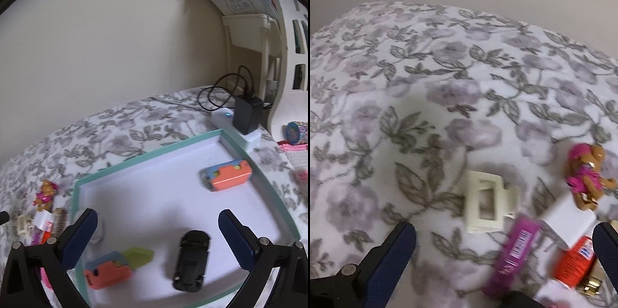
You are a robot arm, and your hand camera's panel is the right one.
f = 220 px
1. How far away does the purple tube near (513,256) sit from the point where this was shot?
17.4 centimetres
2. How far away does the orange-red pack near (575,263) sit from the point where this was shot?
15.8 centimetres
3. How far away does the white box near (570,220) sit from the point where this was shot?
17.2 centimetres
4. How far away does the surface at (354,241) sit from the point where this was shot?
19.5 centimetres
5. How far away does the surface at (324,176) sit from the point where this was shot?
23.5 centimetres
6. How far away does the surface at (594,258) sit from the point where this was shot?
16.2 centimetres
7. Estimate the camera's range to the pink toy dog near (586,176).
17.5 centimetres
